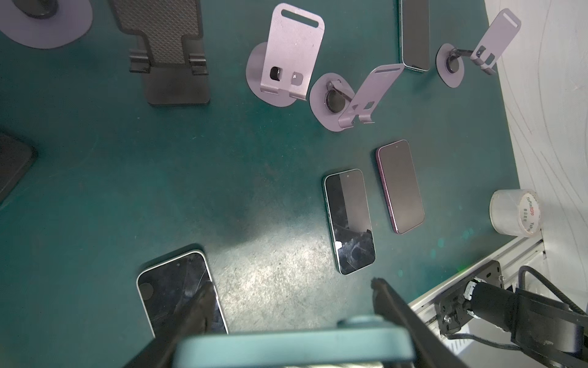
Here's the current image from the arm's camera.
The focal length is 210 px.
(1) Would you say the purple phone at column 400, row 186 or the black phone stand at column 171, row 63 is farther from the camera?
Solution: the purple phone
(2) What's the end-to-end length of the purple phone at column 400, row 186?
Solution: 14.7 cm
